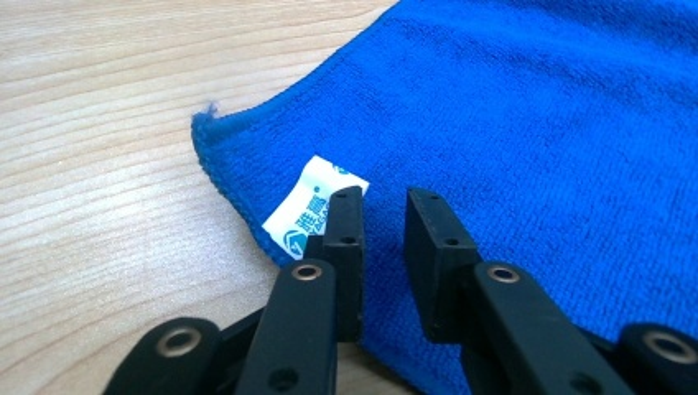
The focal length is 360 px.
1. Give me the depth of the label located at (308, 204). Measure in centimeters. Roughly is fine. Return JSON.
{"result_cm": 10}
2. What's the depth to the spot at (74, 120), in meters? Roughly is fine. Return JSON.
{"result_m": 0.13}
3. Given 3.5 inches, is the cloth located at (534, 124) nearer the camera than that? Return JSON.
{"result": false}
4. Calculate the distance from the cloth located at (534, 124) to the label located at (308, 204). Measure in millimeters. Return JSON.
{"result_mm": 93}
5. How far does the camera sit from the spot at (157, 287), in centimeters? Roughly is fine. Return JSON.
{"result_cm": 10}
